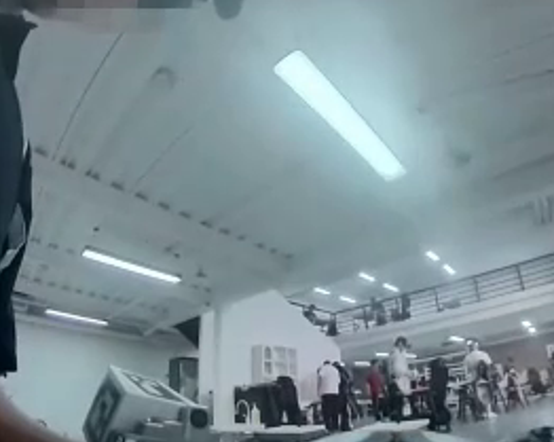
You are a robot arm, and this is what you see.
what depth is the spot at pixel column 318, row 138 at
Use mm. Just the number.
2358
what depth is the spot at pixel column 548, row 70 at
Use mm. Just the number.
1502
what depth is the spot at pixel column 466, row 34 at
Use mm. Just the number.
1494
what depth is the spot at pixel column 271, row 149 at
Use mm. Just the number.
2487
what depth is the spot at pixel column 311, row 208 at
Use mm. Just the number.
3135
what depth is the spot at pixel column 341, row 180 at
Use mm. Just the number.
2745
